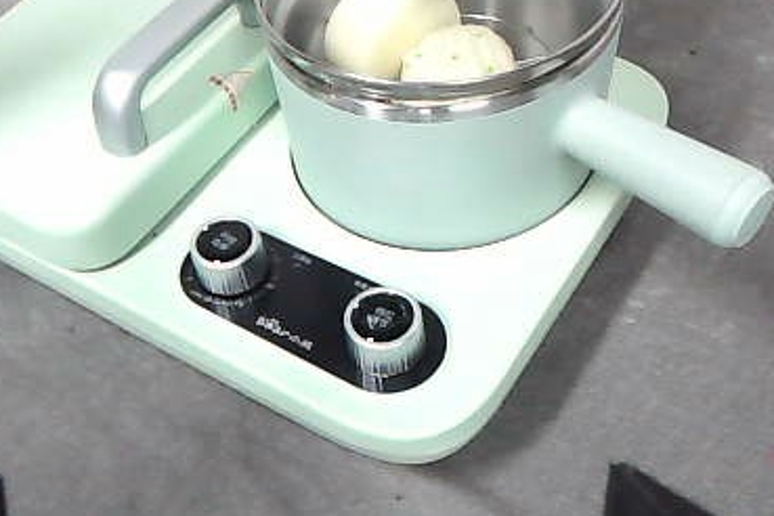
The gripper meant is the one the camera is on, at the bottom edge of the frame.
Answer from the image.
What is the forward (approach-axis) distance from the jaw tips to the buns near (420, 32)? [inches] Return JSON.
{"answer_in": 13.2}

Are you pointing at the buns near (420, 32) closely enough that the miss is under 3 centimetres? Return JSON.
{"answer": false}

